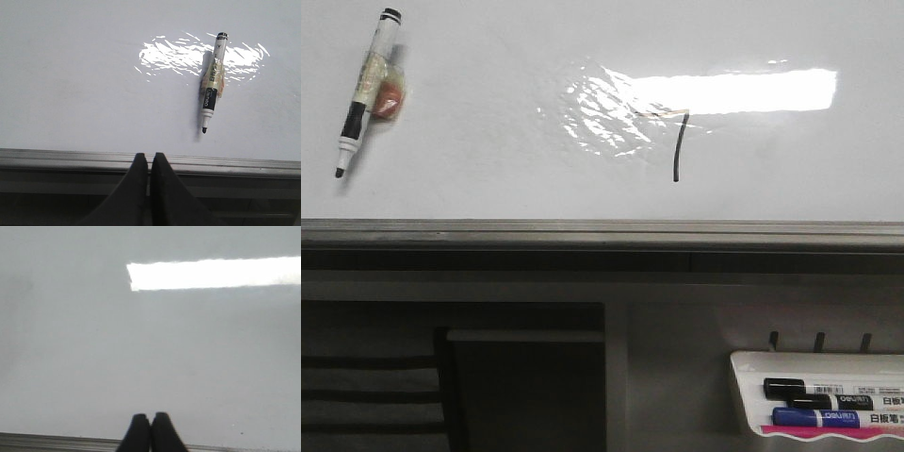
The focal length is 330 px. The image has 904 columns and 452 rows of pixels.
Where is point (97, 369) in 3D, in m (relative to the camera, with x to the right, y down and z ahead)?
(-0.045, 0.026, 0.285)

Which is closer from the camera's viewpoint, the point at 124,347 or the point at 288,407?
the point at 288,407

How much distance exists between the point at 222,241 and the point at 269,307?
0.247ft

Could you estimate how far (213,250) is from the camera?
1.005ft

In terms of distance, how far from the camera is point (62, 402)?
0.279 metres

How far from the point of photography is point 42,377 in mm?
288

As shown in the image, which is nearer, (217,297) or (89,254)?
(217,297)

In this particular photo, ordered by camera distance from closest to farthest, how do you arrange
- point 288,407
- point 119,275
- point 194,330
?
1. point 288,407
2. point 194,330
3. point 119,275

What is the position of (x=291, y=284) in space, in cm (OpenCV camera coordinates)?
(12.1, -4.6, 28.7)

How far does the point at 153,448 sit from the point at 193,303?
0.215 metres

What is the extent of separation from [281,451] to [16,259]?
11.39 inches

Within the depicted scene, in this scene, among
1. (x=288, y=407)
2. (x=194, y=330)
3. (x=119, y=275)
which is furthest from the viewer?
(x=119, y=275)

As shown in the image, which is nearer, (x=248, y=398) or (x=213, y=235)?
(x=248, y=398)

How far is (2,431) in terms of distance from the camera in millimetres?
278

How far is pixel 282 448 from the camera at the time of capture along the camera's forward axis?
24.7 cm

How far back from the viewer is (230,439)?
0.834 feet

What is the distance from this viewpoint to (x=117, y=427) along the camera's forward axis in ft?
0.878

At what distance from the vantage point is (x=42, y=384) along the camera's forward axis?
0.286 meters

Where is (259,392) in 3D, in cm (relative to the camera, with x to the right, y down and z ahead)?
(8.6, 4.2, 26.2)

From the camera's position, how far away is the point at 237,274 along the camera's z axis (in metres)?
0.296

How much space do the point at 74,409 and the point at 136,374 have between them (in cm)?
5.8

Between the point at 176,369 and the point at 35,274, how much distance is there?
0.162 metres

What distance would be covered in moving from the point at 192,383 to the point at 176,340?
39 millimetres
